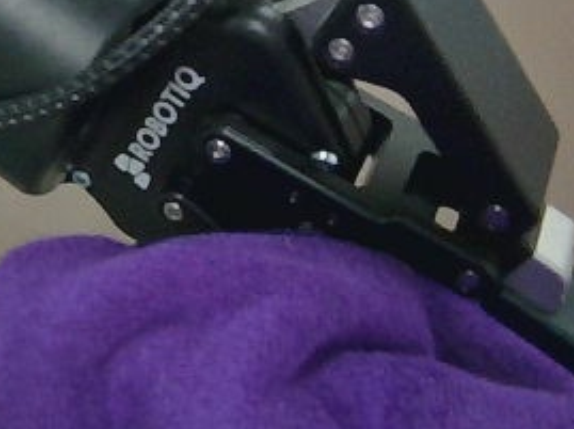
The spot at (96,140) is 13.6 inches above the table.
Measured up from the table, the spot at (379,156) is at 12.6 inches.
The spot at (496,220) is 12.2 inches above the table.
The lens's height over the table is 18.4 inches.
